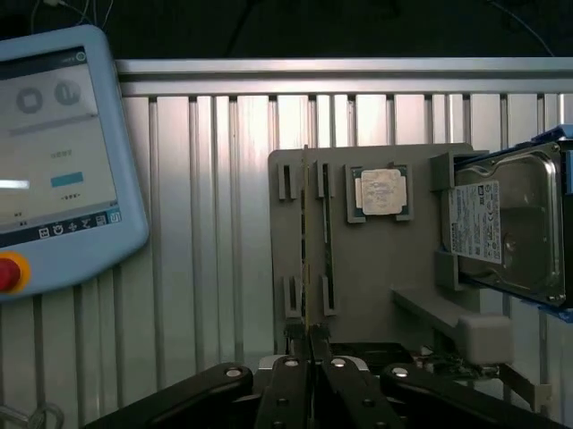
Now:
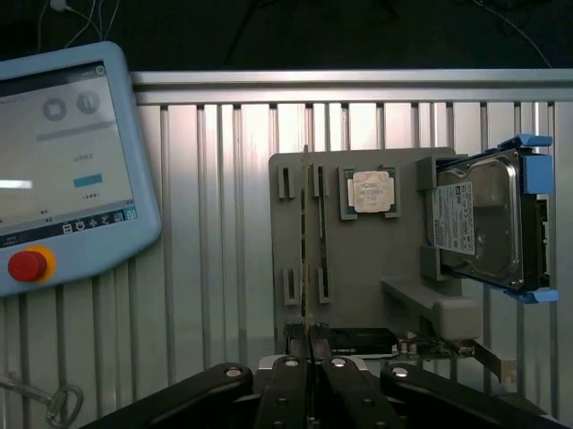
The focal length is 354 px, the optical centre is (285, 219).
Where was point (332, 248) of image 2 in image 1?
[338, 254]
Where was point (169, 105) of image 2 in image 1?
[158, 97]
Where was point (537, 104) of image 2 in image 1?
[562, 95]
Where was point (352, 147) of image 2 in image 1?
[359, 143]
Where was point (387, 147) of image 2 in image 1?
[397, 142]
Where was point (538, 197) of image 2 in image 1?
out of view
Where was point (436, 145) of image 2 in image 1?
[452, 140]
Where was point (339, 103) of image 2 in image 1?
[345, 94]
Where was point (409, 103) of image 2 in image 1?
[422, 94]
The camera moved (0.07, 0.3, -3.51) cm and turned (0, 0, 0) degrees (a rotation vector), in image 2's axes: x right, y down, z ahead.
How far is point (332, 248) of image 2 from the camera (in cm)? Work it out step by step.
Match in image 1: (338, 254)
Lens distortion: small
Corrected for the turn = (338, 254) rotated by (0, 0, 0) degrees = (338, 254)
Parallax in x = 338 - 332 = 6 px, too small to triangulate
Depth ≈ 37.9 cm
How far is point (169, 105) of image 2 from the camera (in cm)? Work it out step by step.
Match in image 1: (158, 97)
Lens distortion: small
Corrected for the turn = (158, 97) rotated by (0, 0, 0) degrees = (158, 97)
Parallax in x = 158 - 169 = -11 px
Pixels from centre = 158 - 285 = -127 px
Depth = (focal length × move right - pixels from centre × move ahead) / parallax = (354 × 0.07 - (-127) × (-3.51)) / (-11) = (24.78 - 445.77) / (-11) = -420.99 / (-11) = 38.3 cm
